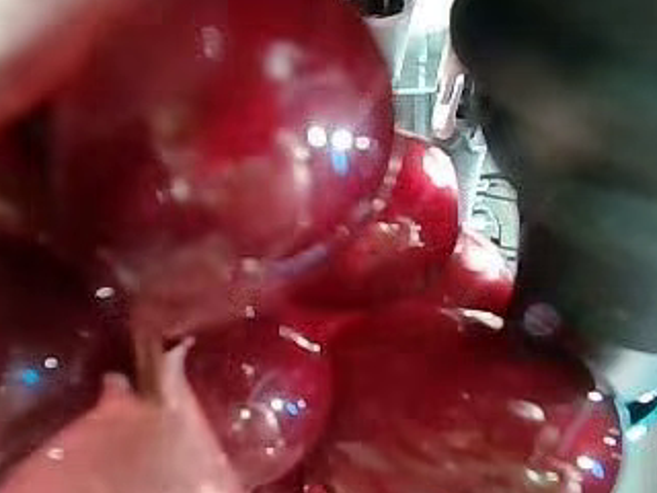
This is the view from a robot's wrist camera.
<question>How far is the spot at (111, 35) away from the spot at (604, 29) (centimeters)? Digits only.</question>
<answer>4.6</answer>
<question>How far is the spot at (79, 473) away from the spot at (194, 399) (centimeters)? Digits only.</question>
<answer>1.6</answer>
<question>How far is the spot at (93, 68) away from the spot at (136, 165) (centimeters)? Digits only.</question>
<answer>1.1</answer>
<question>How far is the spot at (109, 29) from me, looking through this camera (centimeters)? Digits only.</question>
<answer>6.7</answer>
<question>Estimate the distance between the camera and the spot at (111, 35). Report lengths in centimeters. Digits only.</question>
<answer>6.7</answer>
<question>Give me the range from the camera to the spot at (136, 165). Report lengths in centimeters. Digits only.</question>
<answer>6.6</answer>
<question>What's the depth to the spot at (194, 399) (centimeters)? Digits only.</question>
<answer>7.9</answer>
